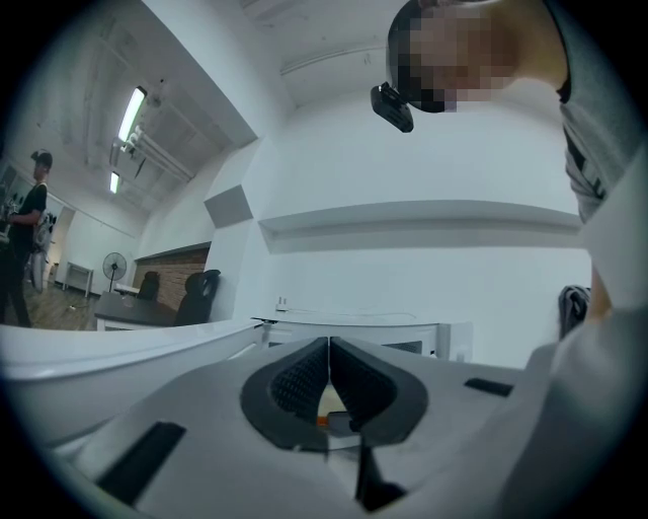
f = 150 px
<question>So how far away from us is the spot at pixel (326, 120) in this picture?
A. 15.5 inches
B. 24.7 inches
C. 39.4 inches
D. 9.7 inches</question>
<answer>C.</answer>
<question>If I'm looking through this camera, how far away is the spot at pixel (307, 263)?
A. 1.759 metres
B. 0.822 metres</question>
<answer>B.</answer>
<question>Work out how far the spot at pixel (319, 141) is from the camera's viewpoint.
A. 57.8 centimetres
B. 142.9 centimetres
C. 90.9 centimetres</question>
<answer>C.</answer>
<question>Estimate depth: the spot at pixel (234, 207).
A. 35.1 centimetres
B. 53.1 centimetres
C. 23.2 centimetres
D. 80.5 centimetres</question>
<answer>D.</answer>
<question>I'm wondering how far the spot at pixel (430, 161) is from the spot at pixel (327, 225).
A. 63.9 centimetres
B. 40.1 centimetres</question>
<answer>A.</answer>
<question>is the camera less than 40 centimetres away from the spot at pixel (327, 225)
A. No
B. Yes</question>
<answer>A.</answer>
